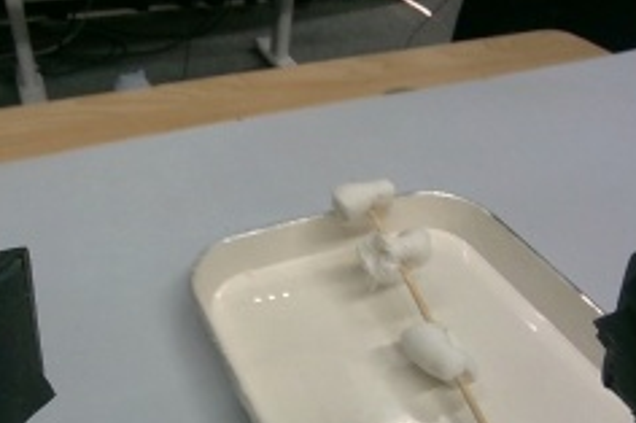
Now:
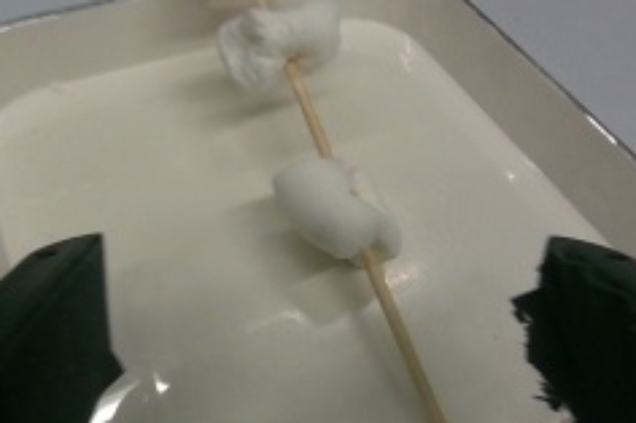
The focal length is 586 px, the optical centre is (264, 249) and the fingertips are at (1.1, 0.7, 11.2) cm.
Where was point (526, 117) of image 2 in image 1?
[544, 295]
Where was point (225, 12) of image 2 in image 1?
[352, 229]
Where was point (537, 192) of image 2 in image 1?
[555, 341]
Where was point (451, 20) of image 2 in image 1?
[492, 233]
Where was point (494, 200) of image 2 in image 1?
[528, 345]
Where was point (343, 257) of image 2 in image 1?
[447, 380]
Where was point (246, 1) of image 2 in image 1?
[367, 224]
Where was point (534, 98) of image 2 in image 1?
[549, 284]
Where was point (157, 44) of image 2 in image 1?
[307, 246]
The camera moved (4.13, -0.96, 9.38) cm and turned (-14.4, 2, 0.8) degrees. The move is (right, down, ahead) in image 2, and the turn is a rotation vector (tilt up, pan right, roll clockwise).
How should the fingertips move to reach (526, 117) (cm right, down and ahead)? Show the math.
Same point in image 1: (544, 295)
Lens distortion: small, but there's too little parallax to triangulate reliably
Depth by eye ≈ 15.6 cm
Right of the camera ≈ 7.1 cm
Down from the camera ≈ -3.6 cm
From the fingertips = (right, down, depth) - fingertips = (7.1, -3.6, 15.6) - (1.1, 0.7, 11.2) = (6.0, -4.3, 4.4) cm
Would closing now pinch that exact spot? no
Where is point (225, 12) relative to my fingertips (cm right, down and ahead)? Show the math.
Same point in image 1: (352, 229)
Lens distortion: small
With the camera's turn undone = (352, 229) rotated by (14.4, -2, -0.8) degrees = (333, 76)
Disparity in x = 333 - 225 = 108 px
Pixels from centre = 333 - 264 = 69 px
Depth = (focal length · move right - pixels from centre · move ahead) / disparity = (586 · 4.13 - 69 · 9.38) / 108 = (2420.18 - 647.22) / 108 = 1772.96 / 108 = 16.4 cm
Right of the camera = (x - centre x) · depth / focal length = (225 - 264) · 16.4 / 586 = -1.1 cm
Down from the camera = (y - centre y) · depth / focal length = (12 - 249) · 16.4 / 586 = -6.6 cm
From the fingertips = (right, down, depth) - fingertips = (-1.1, -6.6, 16.4) - (1.1, 0.7, 11.2) = (-2.2, -7.3, 5.2) cm
Would closing now pinch that exact spot? no
